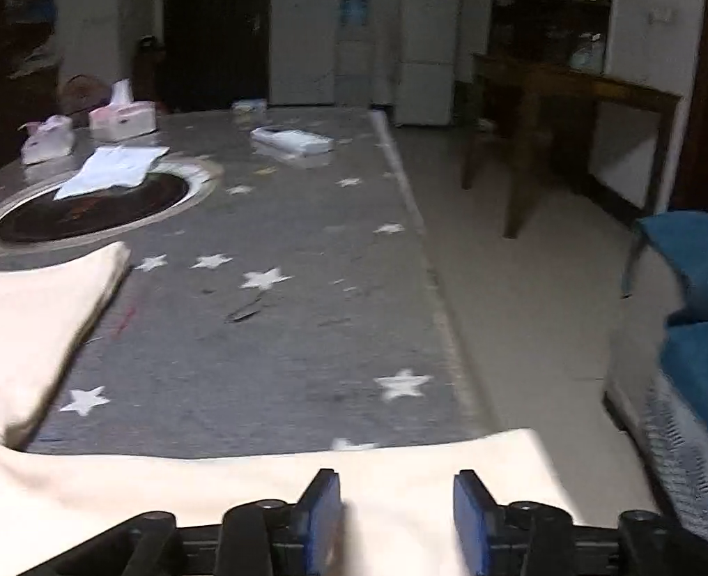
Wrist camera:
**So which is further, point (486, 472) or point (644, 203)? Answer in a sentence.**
Point (644, 203) is farther.

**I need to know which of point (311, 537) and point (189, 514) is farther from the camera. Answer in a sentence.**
The farther one is point (189, 514).

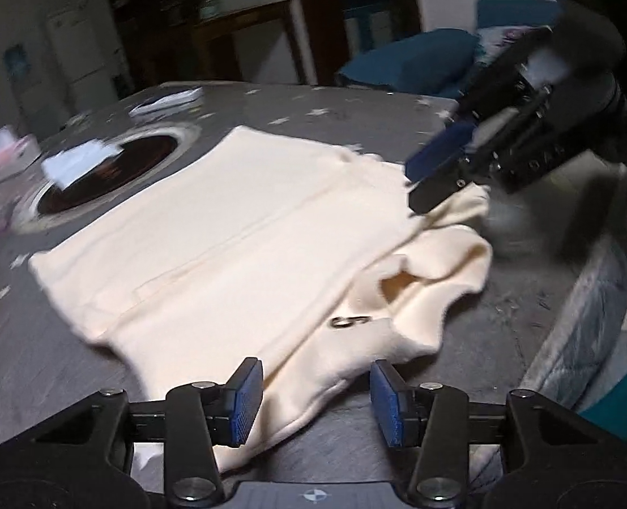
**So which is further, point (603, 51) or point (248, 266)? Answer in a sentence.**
Point (248, 266) is farther.

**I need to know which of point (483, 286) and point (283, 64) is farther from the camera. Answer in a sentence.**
The farther one is point (283, 64).

